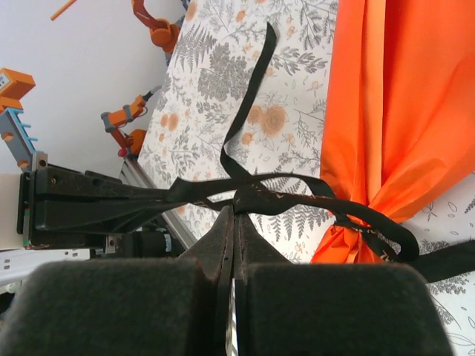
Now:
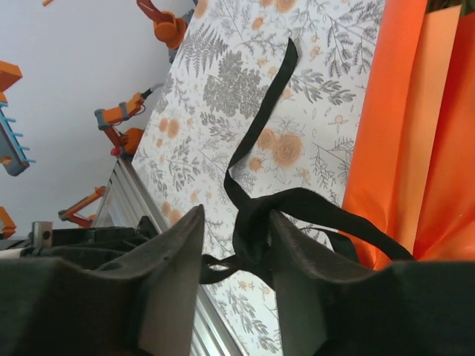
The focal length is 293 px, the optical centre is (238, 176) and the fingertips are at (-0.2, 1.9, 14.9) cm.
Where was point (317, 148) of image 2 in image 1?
[298, 113]
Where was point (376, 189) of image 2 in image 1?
[347, 134]
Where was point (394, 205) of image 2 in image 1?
[360, 141]
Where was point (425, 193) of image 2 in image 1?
[383, 127]
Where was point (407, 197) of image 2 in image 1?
[371, 135]
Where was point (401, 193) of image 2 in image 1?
[366, 132]
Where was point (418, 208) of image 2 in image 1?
[380, 141]
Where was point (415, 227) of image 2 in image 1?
[380, 158]
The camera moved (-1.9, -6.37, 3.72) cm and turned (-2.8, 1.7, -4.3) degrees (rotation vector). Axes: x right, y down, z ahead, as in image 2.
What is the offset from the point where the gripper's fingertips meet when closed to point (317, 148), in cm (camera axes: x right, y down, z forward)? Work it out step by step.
Same point in image 1: (298, 113)
Lens distortion: small
Corrected for the turn = (298, 113) rotated by (2.8, -1.7, 4.3) degrees = (295, 103)
Disparity in y = 103 - 148 = -45 px
Pixels from centre = 103 - 176 = -73 px
Depth = (focal length * move down - pixels from centre * move ahead) / disparity = (293 * (-6.37) - (-73) * 3.72) / (-45) = (-1866.41 - (-271.56)) / (-45) = -1594.85 / (-45) = 35.4 cm
Right of the camera = (x - centre x) * depth / focal length = (317 - 238) * 35.4 / 293 = 9.5 cm
Down from the camera = (y - centre y) * depth / focal length = (148 - 176) * 35.4 / 293 = -3.4 cm
Offset = (right, down, depth) - fingertips = (9.5, -3.4, 35.4) - (-0.2, 1.9, 14.9) = (9.7, -5.3, 20.5) cm
Between the fingers? no
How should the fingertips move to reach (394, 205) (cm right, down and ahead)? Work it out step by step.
Same point in image 1: (360, 141)
Lens distortion: small
Corrected for the turn = (360, 141) rotated by (2.8, -1.7, 4.3) degrees = (353, 136)
Disparity in y = 136 - 205 = -69 px
Pixels from centre = 136 - 176 = -40 px
Depth = (focal length * move down - pixels from centre * move ahead) / disparity = (293 * (-6.37) - (-40) * 3.72) / (-69) = (-1866.41 - (-148.8)) / (-69) = -1717.61 / (-69) = 24.9 cm
Right of the camera = (x - centre x) * depth / focal length = (394 - 238) * 24.9 / 293 = 13.3 cm
Down from the camera = (y - centre y) * depth / focal length = (205 - 176) * 24.9 / 293 = 2.5 cm
Offset = (right, down, depth) - fingertips = (13.3, 2.5, 24.9) - (-0.2, 1.9, 14.9) = (13.5, 0.6, 10.0) cm
Between the fingers? no
